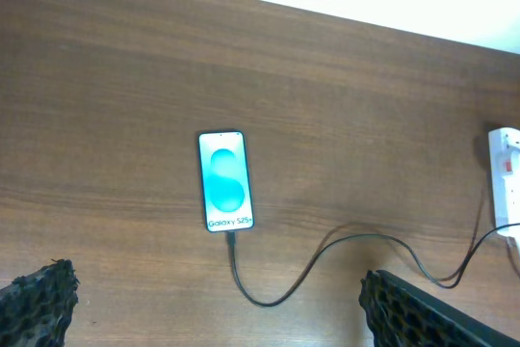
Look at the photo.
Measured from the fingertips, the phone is 40 centimeters away.
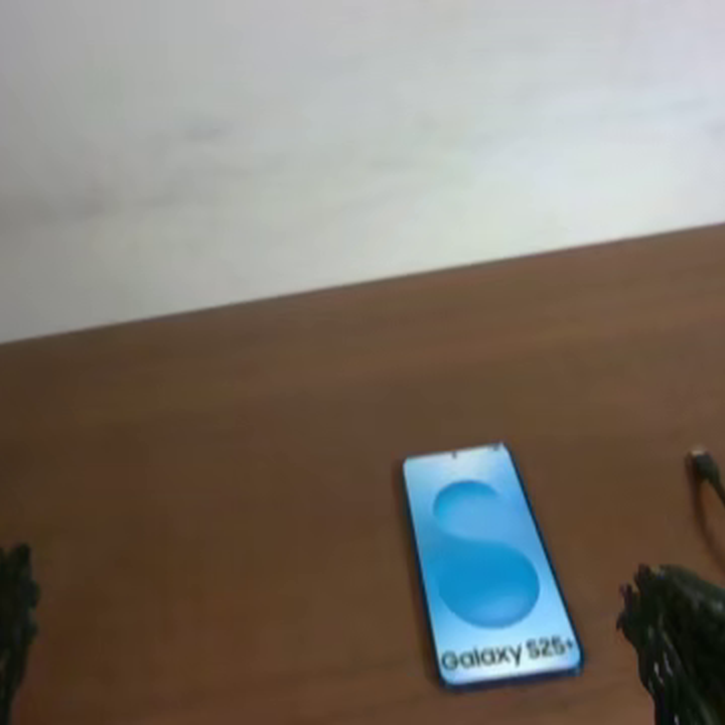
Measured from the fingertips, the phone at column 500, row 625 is 29 centimeters away.
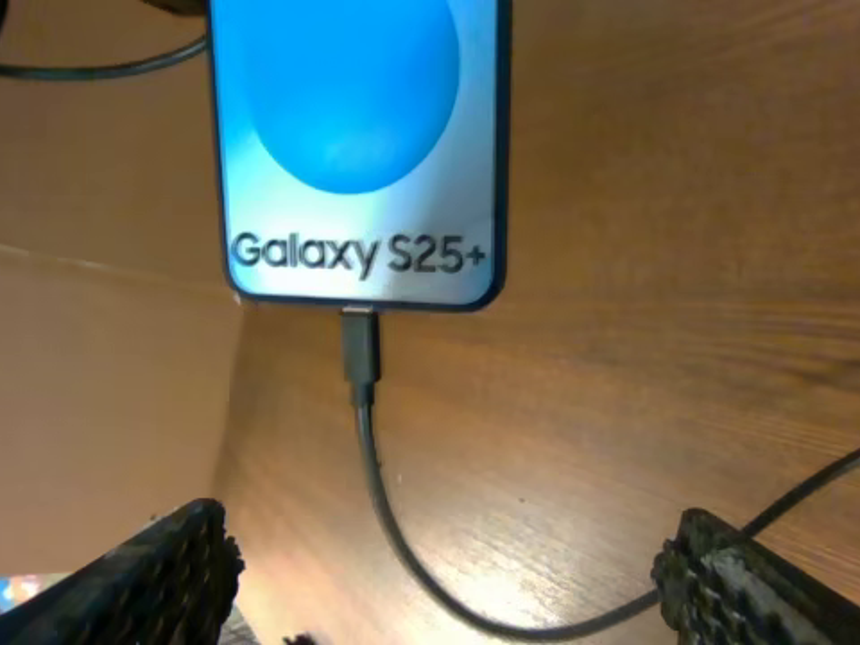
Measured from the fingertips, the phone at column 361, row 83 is 10 centimeters away.
